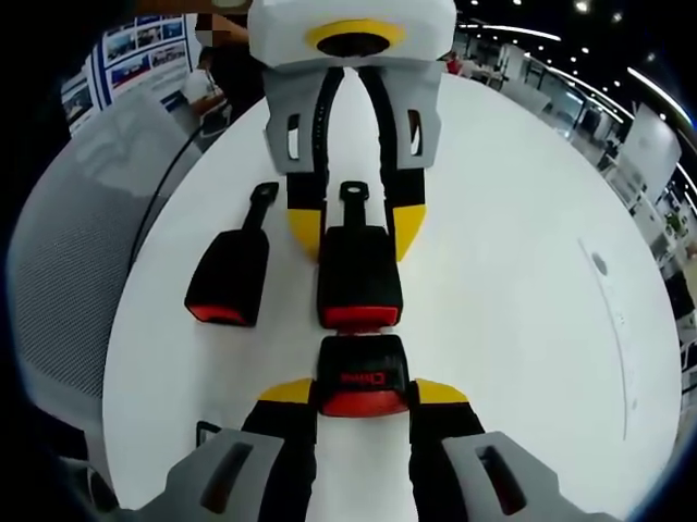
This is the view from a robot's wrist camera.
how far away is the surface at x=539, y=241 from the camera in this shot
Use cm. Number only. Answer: 21.0
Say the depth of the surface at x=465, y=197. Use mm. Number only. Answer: 239
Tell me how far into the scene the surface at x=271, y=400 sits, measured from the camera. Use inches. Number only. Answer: 3.1
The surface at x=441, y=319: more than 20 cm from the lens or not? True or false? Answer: False.
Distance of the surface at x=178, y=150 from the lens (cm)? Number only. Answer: 26.0
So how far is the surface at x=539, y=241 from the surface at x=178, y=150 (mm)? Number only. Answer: 543
